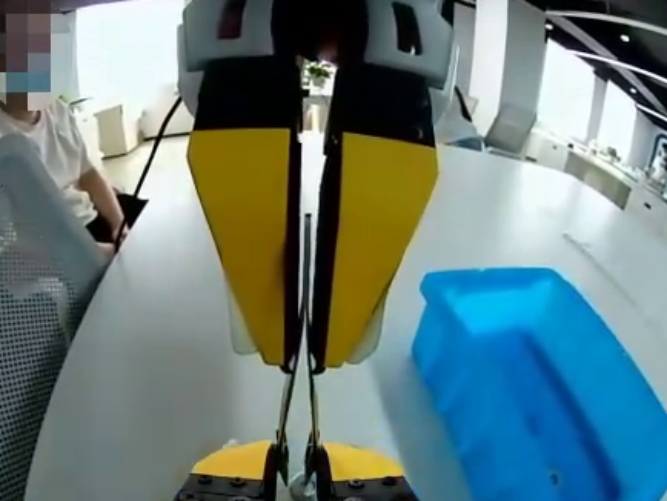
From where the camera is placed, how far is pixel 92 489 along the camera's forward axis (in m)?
0.087

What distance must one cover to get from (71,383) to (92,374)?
1.7cm

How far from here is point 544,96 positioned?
3295mm

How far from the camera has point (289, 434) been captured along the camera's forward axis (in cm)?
13.6

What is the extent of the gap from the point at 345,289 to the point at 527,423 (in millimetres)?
165

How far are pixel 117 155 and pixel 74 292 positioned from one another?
4070mm

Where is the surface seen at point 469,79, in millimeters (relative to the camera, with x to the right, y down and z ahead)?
(1765, -2241, 3505)

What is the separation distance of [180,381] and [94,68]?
478.6 cm

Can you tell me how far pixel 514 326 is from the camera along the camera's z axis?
0.205 m

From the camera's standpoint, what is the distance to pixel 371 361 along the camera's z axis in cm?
18.0

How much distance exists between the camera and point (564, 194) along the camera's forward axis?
63.0 centimetres

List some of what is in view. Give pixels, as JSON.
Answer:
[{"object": "tweezers", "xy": [285, 411]}]

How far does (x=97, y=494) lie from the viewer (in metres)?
0.086

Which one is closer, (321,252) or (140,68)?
(321,252)

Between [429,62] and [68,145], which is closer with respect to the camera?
[429,62]

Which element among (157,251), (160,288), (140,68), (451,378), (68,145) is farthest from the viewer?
(140,68)

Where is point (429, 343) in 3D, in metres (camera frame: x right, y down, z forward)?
(0.052, 0.048, 0.164)

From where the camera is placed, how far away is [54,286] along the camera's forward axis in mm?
181
